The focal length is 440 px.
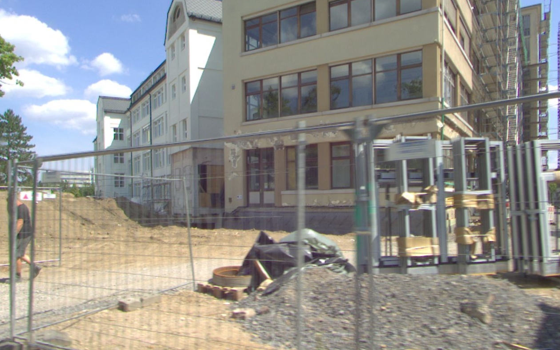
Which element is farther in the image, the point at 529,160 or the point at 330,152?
the point at 330,152

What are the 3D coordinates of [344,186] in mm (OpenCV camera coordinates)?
(3997, 713, 27165)

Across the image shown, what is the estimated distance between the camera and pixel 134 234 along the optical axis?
19318 mm

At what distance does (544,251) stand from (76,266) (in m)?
10.5

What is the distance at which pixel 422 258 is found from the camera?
745cm

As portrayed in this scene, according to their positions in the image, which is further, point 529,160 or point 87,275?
point 87,275

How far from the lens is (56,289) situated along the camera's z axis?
806cm

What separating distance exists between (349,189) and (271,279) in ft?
59.5

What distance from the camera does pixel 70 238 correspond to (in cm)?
1778

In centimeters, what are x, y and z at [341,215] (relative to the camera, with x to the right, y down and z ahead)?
(337, 217, 2407)

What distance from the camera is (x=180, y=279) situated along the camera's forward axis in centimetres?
905

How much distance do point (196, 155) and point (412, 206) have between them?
1327 inches

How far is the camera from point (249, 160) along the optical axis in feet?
99.7

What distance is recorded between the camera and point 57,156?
4.24m

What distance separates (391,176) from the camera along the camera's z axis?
751 cm

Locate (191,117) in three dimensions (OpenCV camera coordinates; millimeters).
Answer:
(-7930, -4896, 39166)

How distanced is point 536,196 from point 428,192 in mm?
2043

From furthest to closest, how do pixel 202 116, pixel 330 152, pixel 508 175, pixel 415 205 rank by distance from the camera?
pixel 202 116, pixel 330 152, pixel 508 175, pixel 415 205

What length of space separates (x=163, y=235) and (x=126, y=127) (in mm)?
66594

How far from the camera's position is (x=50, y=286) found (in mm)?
8454

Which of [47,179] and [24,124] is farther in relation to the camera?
[24,124]

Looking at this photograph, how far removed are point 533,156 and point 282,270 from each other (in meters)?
4.89

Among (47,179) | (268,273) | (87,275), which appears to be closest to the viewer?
(47,179)
